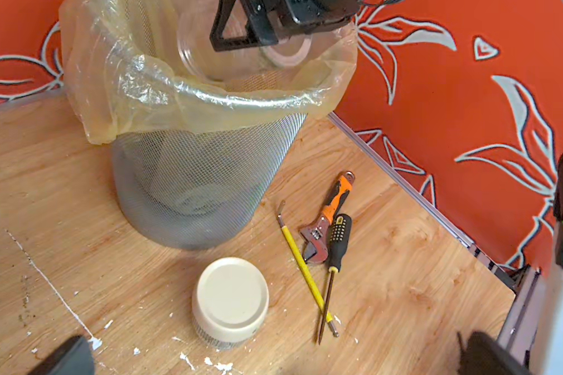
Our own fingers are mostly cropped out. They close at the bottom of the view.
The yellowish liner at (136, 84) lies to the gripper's left.
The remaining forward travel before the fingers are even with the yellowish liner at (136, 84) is 22.2 centimeters.
